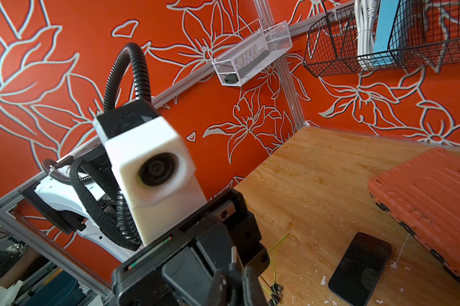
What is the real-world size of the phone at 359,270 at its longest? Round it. It's about 15 cm long.
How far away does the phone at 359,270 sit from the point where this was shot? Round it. Roughly 43 cm from the viewpoint.
